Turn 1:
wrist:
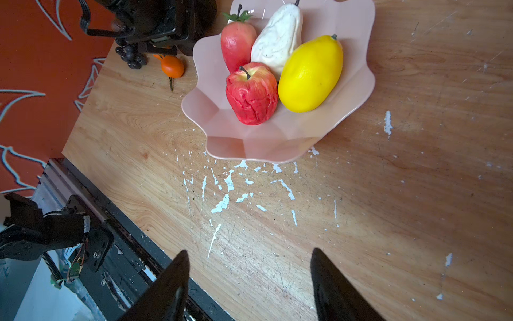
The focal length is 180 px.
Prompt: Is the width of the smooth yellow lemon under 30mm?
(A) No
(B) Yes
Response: (A)

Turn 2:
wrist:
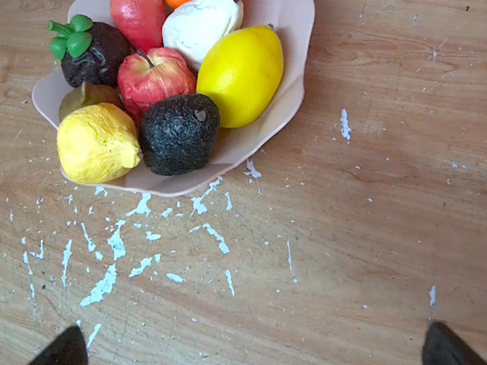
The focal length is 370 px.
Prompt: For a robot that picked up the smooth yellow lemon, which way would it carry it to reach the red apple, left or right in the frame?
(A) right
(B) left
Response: (B)

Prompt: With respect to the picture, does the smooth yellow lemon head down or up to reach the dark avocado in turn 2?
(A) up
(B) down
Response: (B)

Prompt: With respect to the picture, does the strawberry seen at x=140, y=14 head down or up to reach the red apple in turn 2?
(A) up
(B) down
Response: (B)

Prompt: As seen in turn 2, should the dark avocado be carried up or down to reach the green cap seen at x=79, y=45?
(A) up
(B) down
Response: (A)

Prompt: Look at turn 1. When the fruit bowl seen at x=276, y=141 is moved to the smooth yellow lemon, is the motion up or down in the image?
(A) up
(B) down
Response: (A)

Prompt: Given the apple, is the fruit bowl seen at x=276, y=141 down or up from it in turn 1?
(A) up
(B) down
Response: (B)

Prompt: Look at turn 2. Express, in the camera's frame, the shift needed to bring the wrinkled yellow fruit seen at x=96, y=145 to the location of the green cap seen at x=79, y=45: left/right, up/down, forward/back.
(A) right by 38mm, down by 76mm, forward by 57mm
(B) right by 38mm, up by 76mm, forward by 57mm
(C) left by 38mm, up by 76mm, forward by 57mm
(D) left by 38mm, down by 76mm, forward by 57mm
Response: (C)

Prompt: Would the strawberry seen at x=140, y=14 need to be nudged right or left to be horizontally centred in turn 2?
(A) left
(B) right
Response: (B)

